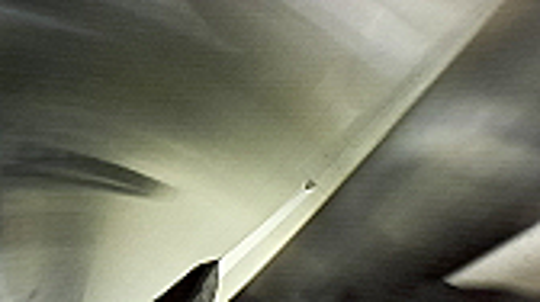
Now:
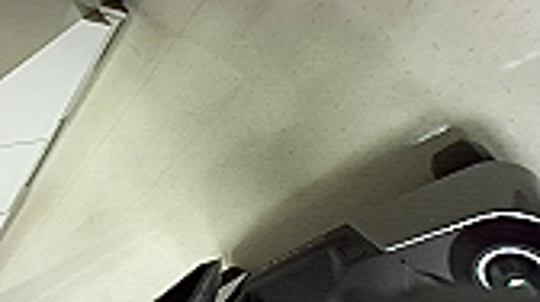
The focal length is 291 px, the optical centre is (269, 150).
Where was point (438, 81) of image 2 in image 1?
out of view
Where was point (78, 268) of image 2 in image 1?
out of view
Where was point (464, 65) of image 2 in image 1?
out of view
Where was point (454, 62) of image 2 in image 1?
out of view
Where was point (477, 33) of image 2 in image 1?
out of view
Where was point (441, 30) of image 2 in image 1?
out of view
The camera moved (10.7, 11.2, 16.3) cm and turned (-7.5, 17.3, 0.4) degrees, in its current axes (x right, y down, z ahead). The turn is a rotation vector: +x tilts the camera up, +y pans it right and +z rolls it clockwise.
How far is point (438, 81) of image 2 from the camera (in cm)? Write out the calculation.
Match in image 1: out of view, so can't triangulate
Depth by eye ≈ 52.2 cm
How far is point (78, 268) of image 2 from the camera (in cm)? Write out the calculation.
Match in image 1: out of view, so can't triangulate
Depth by eye ≈ 115.3 cm
